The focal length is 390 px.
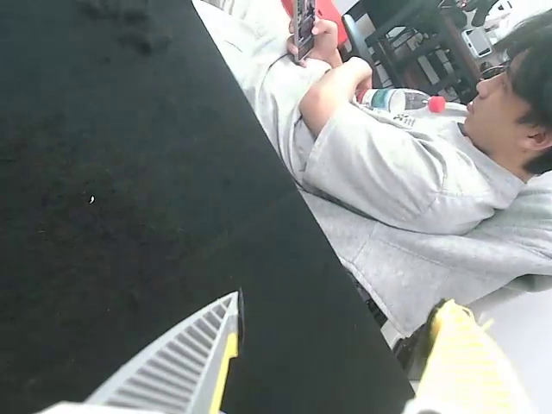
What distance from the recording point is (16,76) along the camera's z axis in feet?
1.202

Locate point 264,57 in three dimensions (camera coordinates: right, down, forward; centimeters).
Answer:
(-0.5, -29.9, 80.0)

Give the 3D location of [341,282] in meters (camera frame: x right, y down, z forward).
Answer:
(0.106, 0.112, 0.559)

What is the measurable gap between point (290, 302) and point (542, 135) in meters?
0.444

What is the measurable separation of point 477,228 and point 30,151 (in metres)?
0.633

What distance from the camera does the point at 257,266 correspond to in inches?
18.66

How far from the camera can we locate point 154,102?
455 millimetres

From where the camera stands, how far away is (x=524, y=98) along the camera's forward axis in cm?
56.5

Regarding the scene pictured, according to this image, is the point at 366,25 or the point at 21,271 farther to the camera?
the point at 366,25

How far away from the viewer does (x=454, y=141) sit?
669mm

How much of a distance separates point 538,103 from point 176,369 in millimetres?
644

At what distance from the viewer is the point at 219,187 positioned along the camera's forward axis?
47.5 cm

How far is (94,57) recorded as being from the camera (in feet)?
1.391

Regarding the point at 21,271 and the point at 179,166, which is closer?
the point at 21,271

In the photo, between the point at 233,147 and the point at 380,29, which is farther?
the point at 380,29

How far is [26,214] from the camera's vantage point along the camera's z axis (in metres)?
0.337

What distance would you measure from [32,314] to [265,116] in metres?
0.515
